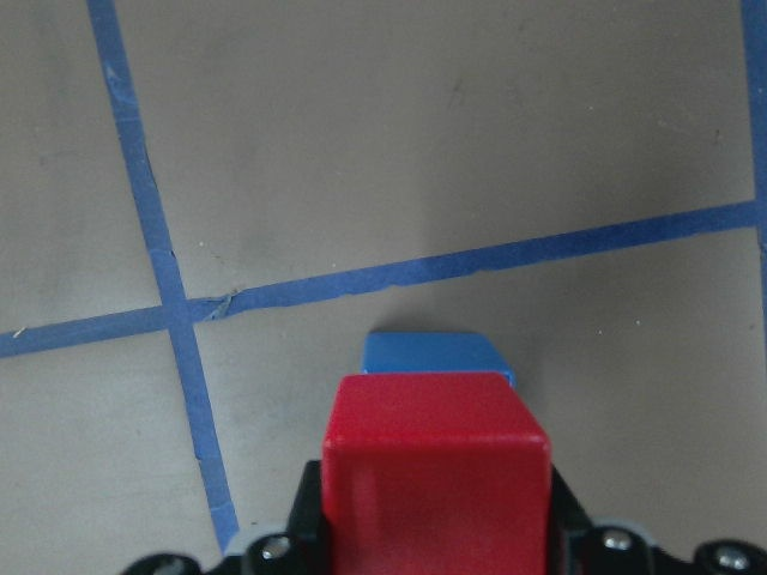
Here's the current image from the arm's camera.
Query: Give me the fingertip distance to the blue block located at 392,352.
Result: 52 millimetres
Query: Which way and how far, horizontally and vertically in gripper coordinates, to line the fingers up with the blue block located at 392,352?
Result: 10 millimetres left, then 30 millimetres up
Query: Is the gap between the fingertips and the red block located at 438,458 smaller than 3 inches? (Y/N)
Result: Y
